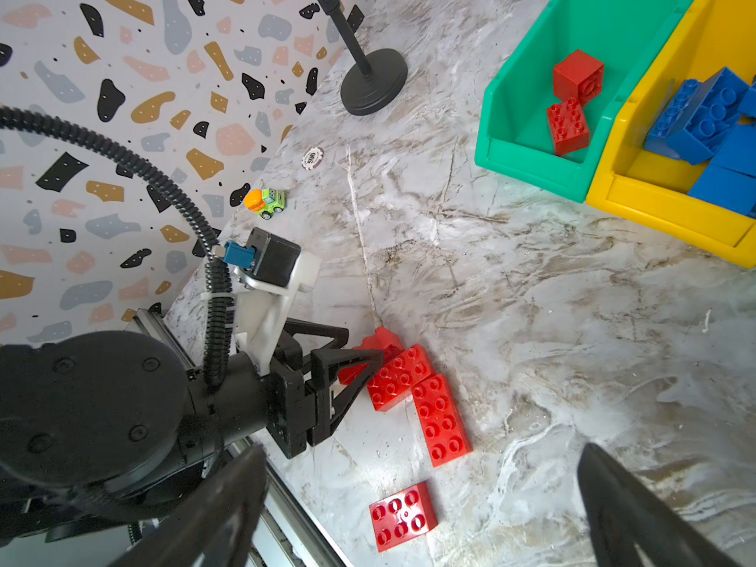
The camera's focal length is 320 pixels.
Q1. To place the toy car at the black stand @ column 372, row 89, would a person move it down or up in the picture?
A1. Up.

Q2. Does the green bin @ column 531, row 168 have to move farther from or closer to the camera to get to the round chip?
A2. Farther.

Q3. Toward which side of the frame must the yellow bin @ column 672, row 215 be moved to get to the square red brick @ column 401, row 515? Say left or right.
A3. Left.

Q4. In this photo, with respect to the green bin @ column 531, row 168, does the black stand @ column 372, row 89 appear left or right?
A4. Left.

Q5. In camera depth, does carrying the square red brick @ column 401, row 515 to the black stand @ column 372, row 89 take it farther from the lens or closer to the lens?
A5. Farther.

Q6. which direction in depth does the square red brick @ column 401, row 515 travel to get to the toy car: farther from the camera or closer to it?
A6. Farther.

Q7. When the round chip is moved to the green bin @ column 531, row 168, does it go right or left in the photo?
A7. Right.

Q8. With the square red brick @ column 401, row 515 as the fixed target, is the toy car moved down or up in the image?
A8. Down.

